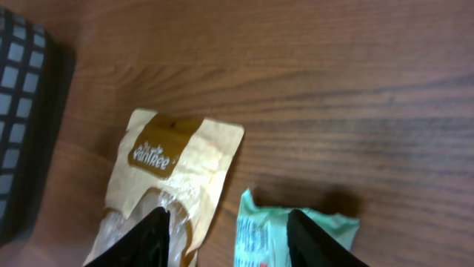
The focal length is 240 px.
L/R of the green packet w.r.t. gripper	right
hand-cam up/down offset from the gripper's centerline to the green packet (millimetres; count up as positive)	-67
the brown snack pouch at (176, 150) left/right of gripper	left
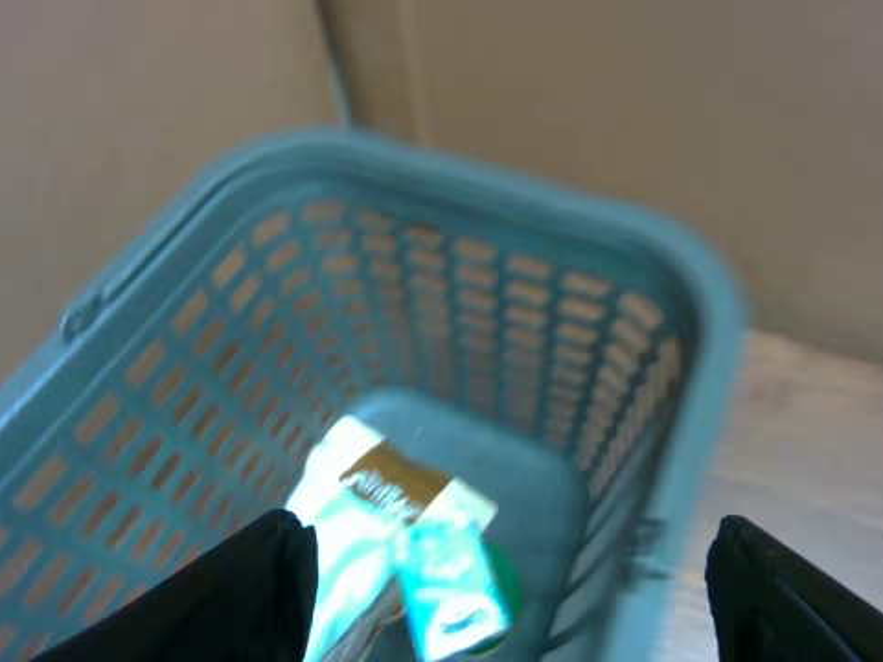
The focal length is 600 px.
L/R of the soft teal-and-white Kleenex tissue pack at (458, 616) w.r.t. gripper	left
hand-cam up/down offset from the gripper's centerline to the soft teal-and-white Kleenex tissue pack at (458, 616) (millimetres; count up as positive)	-215
